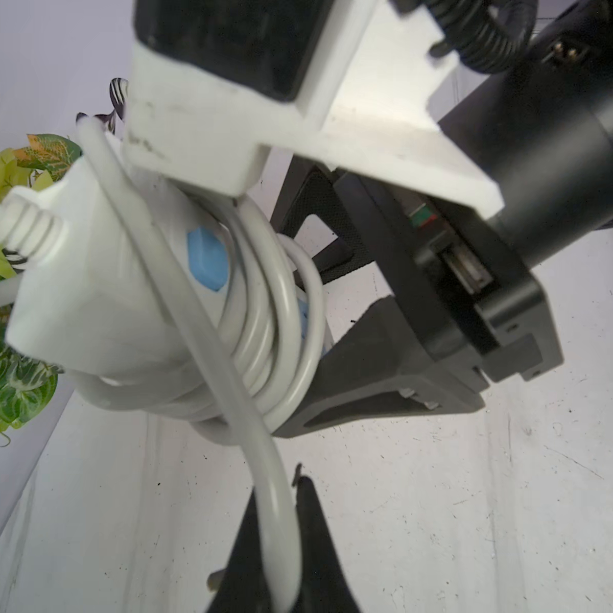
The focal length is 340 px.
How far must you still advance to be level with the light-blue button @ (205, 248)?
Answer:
Roughly 4.1 cm.
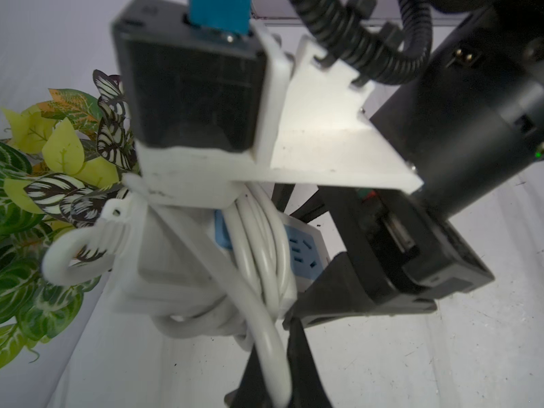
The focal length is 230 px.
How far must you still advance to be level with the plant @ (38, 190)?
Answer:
Roughly 11.6 cm.
